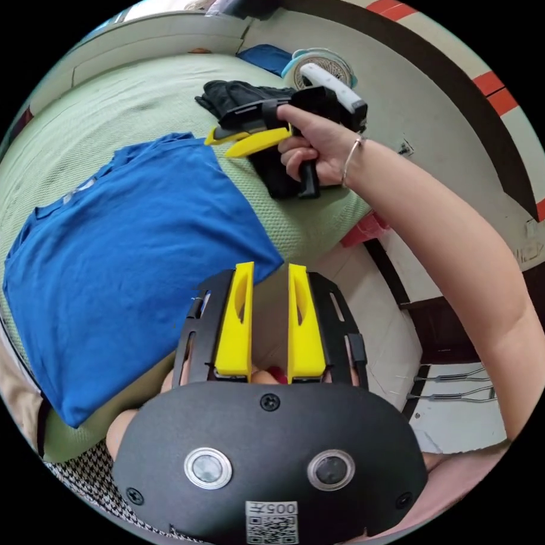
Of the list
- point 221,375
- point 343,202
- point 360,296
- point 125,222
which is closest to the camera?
point 221,375

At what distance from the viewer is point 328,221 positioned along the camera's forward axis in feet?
1.177

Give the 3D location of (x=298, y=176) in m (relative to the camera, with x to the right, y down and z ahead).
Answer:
(0.038, -0.140, 0.220)

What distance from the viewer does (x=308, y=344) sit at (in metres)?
0.072

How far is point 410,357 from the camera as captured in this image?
1276 mm

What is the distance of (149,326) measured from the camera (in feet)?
0.558

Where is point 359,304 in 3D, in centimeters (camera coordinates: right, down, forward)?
(61.9, 22.6, 107.8)

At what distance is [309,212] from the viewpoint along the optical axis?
326 mm

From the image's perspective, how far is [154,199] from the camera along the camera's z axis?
202 mm

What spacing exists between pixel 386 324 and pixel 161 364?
60.14 inches

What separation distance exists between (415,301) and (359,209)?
1.361 meters

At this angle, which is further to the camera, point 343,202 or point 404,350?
point 404,350

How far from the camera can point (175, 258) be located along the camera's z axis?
200 mm

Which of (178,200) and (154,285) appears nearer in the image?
(154,285)

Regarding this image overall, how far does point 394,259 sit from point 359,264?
0.325m

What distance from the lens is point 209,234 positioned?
0.224 meters

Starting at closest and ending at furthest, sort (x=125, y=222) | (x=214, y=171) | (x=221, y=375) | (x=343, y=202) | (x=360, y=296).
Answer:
(x=221, y=375)
(x=125, y=222)
(x=214, y=171)
(x=343, y=202)
(x=360, y=296)

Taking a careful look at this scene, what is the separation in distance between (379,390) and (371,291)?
2.808 feet

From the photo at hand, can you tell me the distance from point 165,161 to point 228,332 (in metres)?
0.306

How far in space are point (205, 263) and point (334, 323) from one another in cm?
18.6

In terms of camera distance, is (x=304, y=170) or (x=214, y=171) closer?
(x=304, y=170)

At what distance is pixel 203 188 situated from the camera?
0.767 feet

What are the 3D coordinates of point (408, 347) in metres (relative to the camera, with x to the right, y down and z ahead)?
(1.419, 0.772, 1.284)
